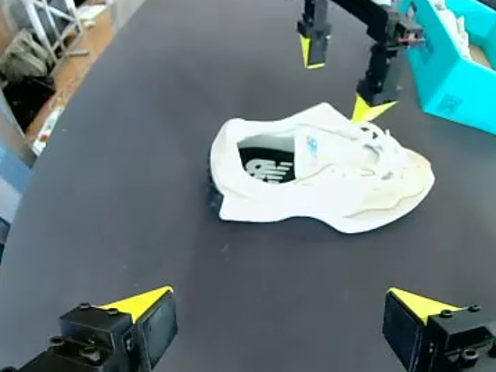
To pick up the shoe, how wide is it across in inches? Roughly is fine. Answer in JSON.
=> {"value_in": 5}
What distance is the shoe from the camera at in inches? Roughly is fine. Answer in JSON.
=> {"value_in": 11}
